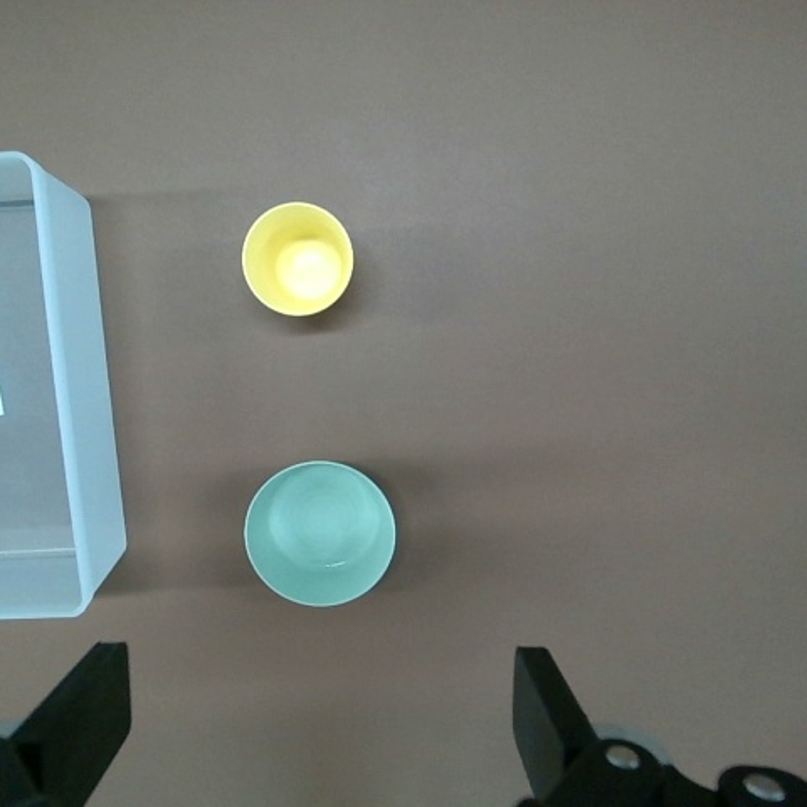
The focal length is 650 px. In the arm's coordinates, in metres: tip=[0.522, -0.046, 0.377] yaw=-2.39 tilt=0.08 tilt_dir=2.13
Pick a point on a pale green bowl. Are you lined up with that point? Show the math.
Pale green bowl: pixel (320, 535)
Going straight down, the gripper lands at: (362, 406)
Error right in the picture ≈ -0.039 m
Error up in the picture ≈ -0.112 m
Picture right, in the arm's axes = (cos(yaw), sin(yaw)) = (cos(-2.39), sin(-2.39)) = (-0.731, -0.683)
Picture up, in the arm's axes = (-sin(yaw), cos(yaw)) = (0.683, -0.731)
Move = error right × picture right + error up × picture up = -0.039 × (-0.731, -0.683) + (-0.112) × (0.683, -0.731) = (-0.048, 0.109) m
Target = tip + move = (0.522, -0.046) + (-0.048, 0.109) = (0.474, 0.063) m
Length of the move = √((-0.048)² + 0.109²) = 0.119 m
Lined up (within 0.02 m)? 0.119 ≥ 0.02, so no
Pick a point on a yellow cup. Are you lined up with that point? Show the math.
Yellow cup: pixel (300, 258)
Going straight down, the gripper lands at: (362, 406)
Error right in the picture ≈ -0.048 m
Error up in the picture ≈ 0.123 m
Picture right, in the arm's axes = (cos(yaw), sin(yaw)) = (cos(-2.39), sin(-2.39)) = (-0.731, -0.683)
Picture up, in the arm's axes = (-sin(yaw), cos(yaw)) = (0.683, -0.731)
Move = error right × picture right + error up × picture up = -0.048 × (-0.731, -0.683) + 0.123 × (0.683, -0.731) = (0.119, -0.057) m
Target = tip + move = (0.522, -0.046) + (0.119, -0.057) = (0.641, -0.103) m
Length of the move = √(0.119² + (-0.057)²) = 0.132 m
Lined up (within 0.02 m)? 0.132 ≥ 0.02, so no
